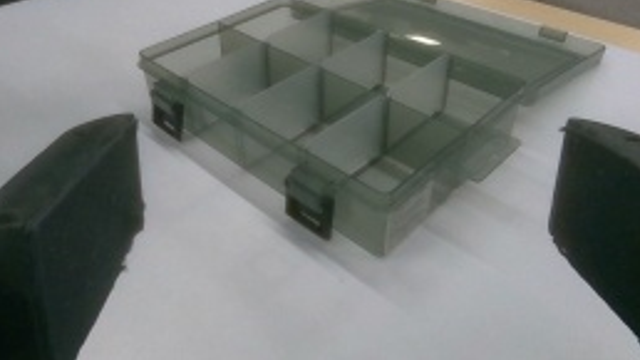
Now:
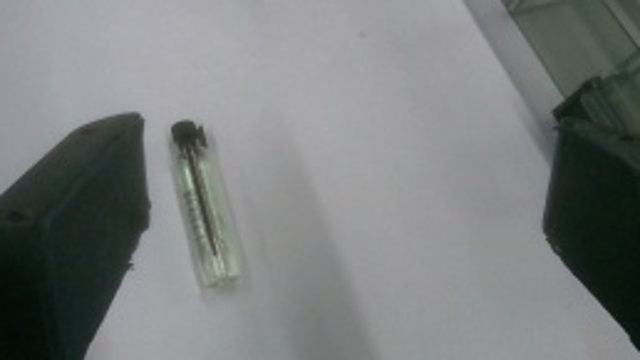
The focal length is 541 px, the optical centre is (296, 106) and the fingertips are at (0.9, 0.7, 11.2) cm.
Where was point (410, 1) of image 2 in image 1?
[174, 187]
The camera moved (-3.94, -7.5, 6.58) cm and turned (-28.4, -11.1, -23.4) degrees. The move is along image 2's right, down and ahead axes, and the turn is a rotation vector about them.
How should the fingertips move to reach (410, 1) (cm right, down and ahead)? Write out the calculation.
Match in image 1: (174, 187)
Lens distortion: small
Without the rotation = (174, 187) rotated by (28.4, 11.1, 23.4) degrees = (310, -119)
Parallax in y = -119 - 1 = -120 px
Pixels from centre = -119 - 106 = -225 px
Depth = (focal length * move down - pixels from centre * move ahead) / parallax = (541 * (-7.5) - (-225) * 6.58) / (-120) = (-4057.5 - (-1480.5)) / (-120) = -2577 / (-120) = 21.5 cm
Right of the camera = (x - centre x) * depth / focal length = (410 - 296) * 21.5 / 541 = 4.5 cm
Down from the camera = (y - centre y) * depth / focal length = (1 - 106) * 21.5 / 541 = -4.2 cm
From the fingertips = (right, down, depth) - fingertips = (4.5, -4.2, 21.5) - (0.9, 0.7, 11.2) = (3.6, -4.9, 10.3) cm
Between the fingers? no
